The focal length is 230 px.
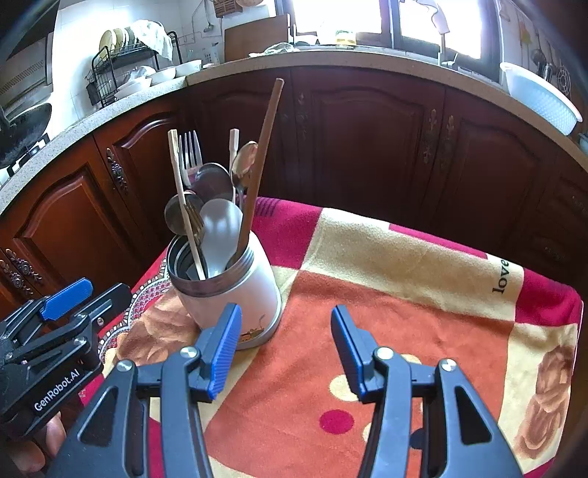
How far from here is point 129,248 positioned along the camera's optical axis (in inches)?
24.82

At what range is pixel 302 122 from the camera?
577 mm

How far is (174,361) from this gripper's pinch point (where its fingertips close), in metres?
0.07

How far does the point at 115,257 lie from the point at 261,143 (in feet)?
2.28

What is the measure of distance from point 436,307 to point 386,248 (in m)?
0.11

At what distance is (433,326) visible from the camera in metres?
0.23

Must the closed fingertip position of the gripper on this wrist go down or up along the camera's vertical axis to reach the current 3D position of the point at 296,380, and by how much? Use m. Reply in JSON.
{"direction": "down", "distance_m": 0.101}

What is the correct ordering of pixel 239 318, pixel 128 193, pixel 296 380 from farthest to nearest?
1. pixel 128 193
2. pixel 296 380
3. pixel 239 318

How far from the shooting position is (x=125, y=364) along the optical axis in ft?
0.20

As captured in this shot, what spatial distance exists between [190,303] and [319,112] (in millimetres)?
588

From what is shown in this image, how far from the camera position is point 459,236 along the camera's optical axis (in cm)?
56.5

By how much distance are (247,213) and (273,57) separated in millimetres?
569

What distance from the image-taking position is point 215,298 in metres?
0.17

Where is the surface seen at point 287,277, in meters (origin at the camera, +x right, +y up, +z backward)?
(0.005, -0.033, -0.296)

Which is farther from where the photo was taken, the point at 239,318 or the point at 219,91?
the point at 219,91

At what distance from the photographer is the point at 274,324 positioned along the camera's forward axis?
0.807 feet

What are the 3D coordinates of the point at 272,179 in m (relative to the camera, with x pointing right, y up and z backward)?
(-0.040, 0.257, -0.772)

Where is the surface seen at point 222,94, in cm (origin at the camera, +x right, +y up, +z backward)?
(-20.1, 52.1, -59.2)

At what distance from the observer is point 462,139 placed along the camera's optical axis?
1.263ft

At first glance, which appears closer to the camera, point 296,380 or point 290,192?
point 296,380

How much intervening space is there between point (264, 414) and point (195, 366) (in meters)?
0.17

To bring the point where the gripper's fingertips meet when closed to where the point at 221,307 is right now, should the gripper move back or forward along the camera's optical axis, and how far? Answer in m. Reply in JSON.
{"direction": "forward", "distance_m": 0.051}

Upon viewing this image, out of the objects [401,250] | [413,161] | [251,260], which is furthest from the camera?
[413,161]

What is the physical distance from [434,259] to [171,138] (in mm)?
328

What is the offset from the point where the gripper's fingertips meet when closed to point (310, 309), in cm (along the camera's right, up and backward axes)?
(3.2, -3.4, -14.2)

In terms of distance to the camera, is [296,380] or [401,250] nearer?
[296,380]

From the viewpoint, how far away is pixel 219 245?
0.20 metres
